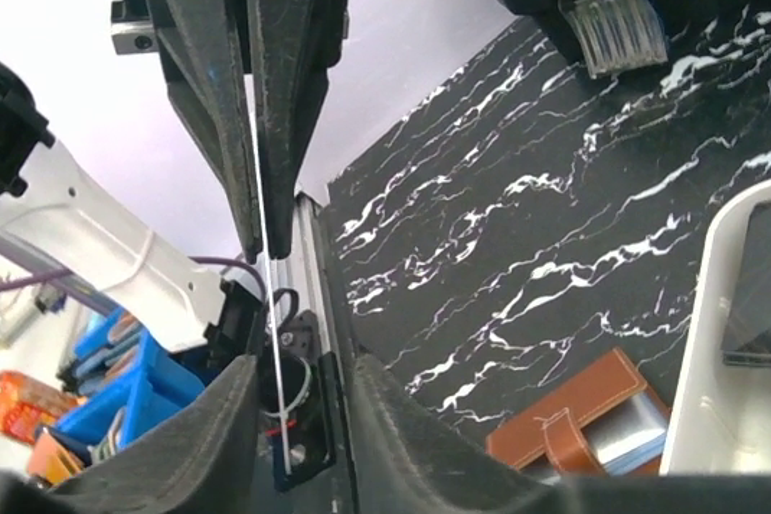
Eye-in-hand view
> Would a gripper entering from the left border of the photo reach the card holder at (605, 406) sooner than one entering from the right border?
no
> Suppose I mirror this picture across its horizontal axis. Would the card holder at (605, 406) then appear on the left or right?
right
